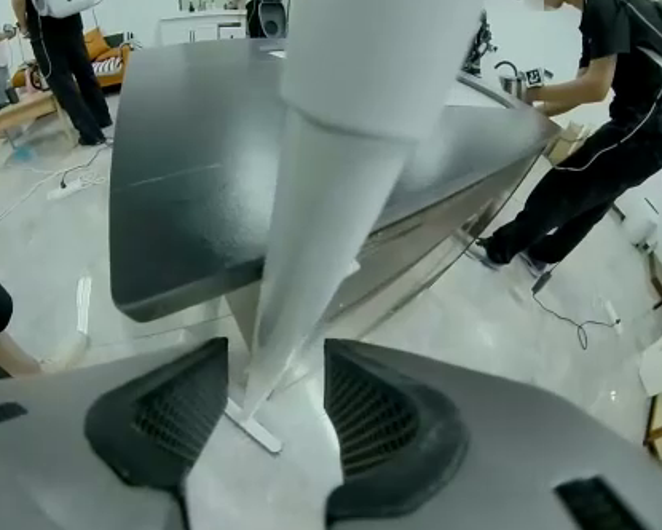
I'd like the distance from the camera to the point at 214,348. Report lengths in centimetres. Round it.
Its depth is about 10cm.
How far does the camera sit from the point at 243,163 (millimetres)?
Estimated at 90mm.
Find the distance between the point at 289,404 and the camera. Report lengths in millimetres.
About 665mm.
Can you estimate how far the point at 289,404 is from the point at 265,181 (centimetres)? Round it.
Somewhere around 73cm.
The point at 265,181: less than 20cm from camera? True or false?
True
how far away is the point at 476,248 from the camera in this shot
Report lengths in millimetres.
Approximately 1295mm.
